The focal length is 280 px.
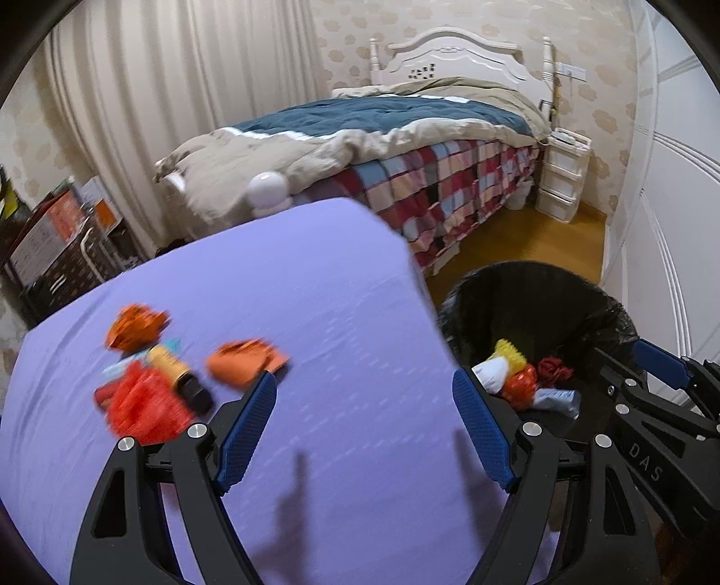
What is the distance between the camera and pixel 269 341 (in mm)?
186

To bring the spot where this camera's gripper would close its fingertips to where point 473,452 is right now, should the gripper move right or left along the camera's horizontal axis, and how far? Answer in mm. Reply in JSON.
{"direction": "right", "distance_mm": 56}

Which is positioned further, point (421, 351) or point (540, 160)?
point (540, 160)

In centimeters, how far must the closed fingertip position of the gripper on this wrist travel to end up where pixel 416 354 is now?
4.7

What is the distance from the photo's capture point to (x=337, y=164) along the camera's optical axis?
0.417m

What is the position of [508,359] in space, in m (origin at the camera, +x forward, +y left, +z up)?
(0.319, -0.189, -0.074)

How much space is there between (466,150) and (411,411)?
0.823 metres

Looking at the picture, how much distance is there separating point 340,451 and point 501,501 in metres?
0.087

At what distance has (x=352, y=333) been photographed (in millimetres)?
182

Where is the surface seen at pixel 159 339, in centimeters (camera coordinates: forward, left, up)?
(20.2, 18.7, -3.4)

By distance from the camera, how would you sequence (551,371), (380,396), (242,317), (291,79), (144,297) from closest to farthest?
(380,396), (242,317), (144,297), (551,371), (291,79)

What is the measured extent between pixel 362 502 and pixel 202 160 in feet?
2.588

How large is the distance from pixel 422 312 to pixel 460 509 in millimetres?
130

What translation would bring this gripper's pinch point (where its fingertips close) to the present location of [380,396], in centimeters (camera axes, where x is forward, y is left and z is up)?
(1.7, -1.0, -1.7)

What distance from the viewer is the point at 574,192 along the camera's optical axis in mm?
1209

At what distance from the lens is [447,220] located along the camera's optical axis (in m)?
0.768

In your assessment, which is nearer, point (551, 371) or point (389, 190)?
point (551, 371)

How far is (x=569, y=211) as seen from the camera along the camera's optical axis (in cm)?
130.1

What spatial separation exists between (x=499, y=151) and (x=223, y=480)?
118.7 cm

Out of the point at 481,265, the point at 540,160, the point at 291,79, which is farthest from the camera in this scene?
the point at 291,79

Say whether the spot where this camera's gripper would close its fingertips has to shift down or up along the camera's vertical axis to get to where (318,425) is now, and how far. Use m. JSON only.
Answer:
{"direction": "down", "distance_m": 0.033}

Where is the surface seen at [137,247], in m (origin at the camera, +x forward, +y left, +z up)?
(1.355, 1.507, 0.368)

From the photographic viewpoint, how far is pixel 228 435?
7.0 cm

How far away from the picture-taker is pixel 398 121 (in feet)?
1.875

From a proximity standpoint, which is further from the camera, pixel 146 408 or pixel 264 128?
pixel 264 128

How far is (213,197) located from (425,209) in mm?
494

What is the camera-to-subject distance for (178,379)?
14.5 centimetres
